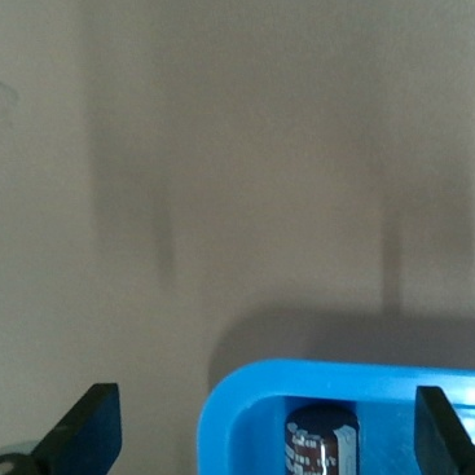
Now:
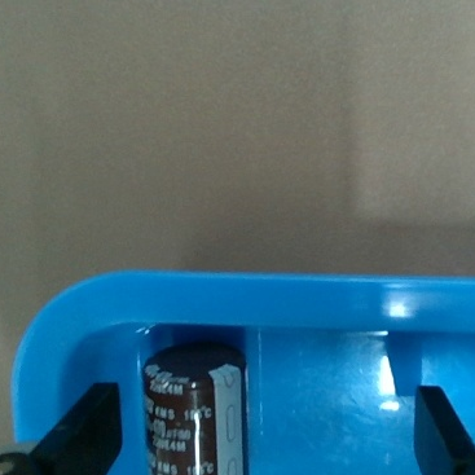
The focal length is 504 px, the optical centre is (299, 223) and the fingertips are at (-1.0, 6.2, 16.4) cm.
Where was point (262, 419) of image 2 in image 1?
[370, 466]
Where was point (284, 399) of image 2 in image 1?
[384, 452]
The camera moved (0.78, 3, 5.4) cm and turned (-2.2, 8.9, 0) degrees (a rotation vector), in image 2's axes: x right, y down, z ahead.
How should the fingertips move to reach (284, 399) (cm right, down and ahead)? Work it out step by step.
Match in image 1: (384, 452)
Lens distortion: small
Without the rotation = (384, 452) rotated by (2.2, -8.9, 0) degrees = (304, 426)
Parallax in y = 426 - 399 = 27 px
Pixels from centre = 426 - 223 = 203 px
Depth = (focal length · move down - pixels from centre · move ahead) / parallax = (504 · 3 - 203 · 5.4) / 27 = (1512 - 1096.2) / 27 = 415.8 / 27 = 15.4 cm
Right of the camera = (x - centre x) · depth / focal length = (284 - 299) · 15.4 / 504 = -0.5 cm
Down from the camera = (y - centre y) · depth / focal length = (399 - 223) · 15.4 / 504 = 5.4 cm
Offset = (right, down, depth) - fingertips = (-0.5, 5.4, 15.4) - (-1.0, 6.2, 16.4) = (0.5, -0.8, -1.0) cm
Between the fingers? yes
